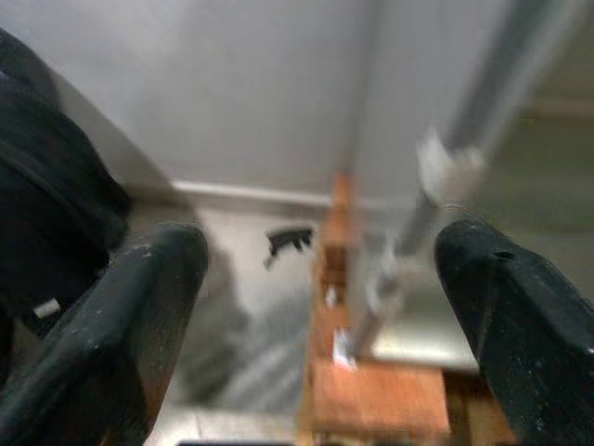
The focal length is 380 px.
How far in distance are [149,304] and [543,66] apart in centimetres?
19.7

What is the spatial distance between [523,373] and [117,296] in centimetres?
7.2

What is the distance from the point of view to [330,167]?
33.29 inches

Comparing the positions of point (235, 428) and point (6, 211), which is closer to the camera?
point (6, 211)

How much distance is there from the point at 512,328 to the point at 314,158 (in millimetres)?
778

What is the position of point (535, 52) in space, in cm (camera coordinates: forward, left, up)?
(16.7, -10.4, 7.6)

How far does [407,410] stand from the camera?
0.57 m

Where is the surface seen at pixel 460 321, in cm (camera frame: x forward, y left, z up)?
(8.9, -3.8, -2.3)

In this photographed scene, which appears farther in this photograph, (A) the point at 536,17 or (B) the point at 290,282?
(B) the point at 290,282

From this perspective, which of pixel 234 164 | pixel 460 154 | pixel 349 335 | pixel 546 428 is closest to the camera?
pixel 546 428

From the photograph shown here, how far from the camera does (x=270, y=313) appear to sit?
84.5cm

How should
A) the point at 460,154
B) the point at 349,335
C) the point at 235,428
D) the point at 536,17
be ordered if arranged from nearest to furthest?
1. the point at 536,17
2. the point at 460,154
3. the point at 349,335
4. the point at 235,428

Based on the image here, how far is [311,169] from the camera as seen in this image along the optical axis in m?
0.86

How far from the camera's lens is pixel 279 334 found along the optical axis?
82.0 centimetres

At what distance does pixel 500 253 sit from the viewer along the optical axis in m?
0.07

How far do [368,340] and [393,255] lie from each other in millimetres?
225

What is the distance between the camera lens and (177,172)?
0.91 m

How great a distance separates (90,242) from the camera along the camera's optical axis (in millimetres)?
515

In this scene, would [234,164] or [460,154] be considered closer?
[460,154]

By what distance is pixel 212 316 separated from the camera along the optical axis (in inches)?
33.11

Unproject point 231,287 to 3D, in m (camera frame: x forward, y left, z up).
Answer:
(0.875, 0.159, -0.146)

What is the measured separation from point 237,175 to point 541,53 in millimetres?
772

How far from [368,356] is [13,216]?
500 mm
